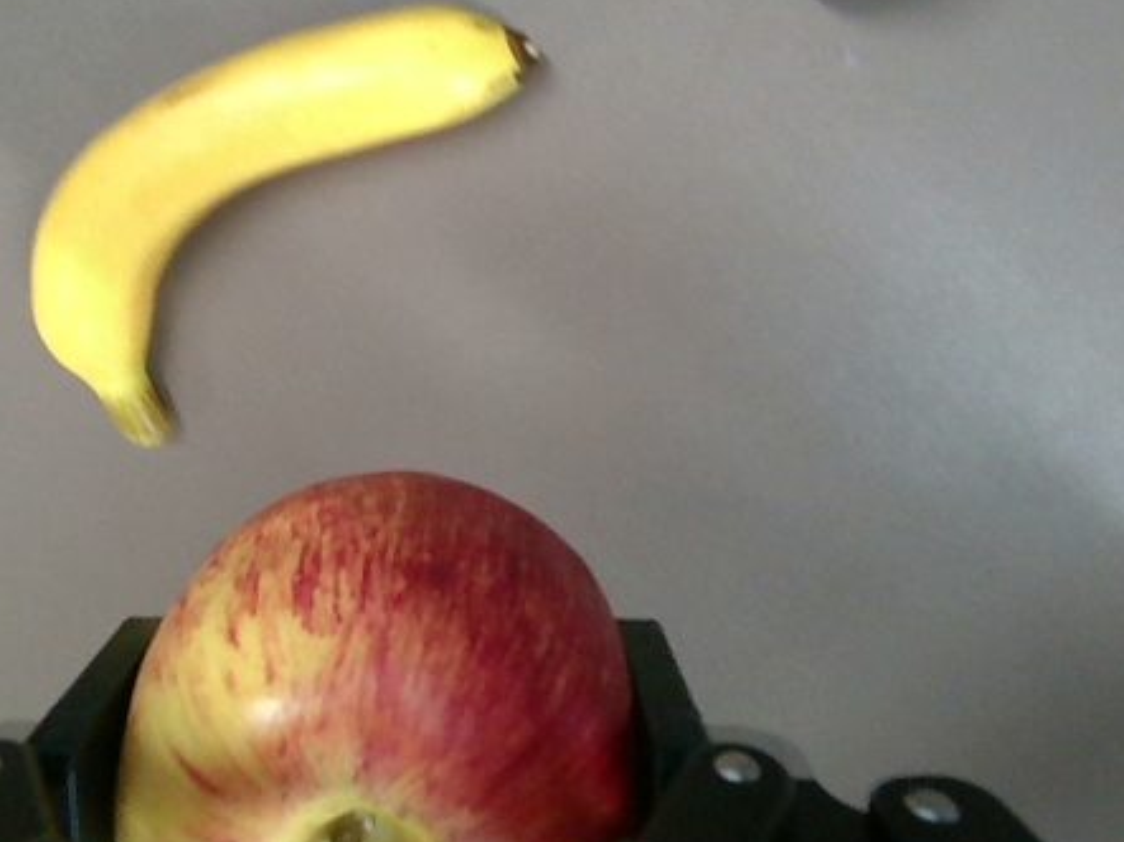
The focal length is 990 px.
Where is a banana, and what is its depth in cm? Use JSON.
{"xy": [379, 79], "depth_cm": 27.8}
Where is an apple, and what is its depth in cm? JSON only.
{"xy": [384, 708], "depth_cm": 10.9}
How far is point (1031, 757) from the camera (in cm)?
36.2
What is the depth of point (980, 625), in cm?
34.9
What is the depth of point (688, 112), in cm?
30.9
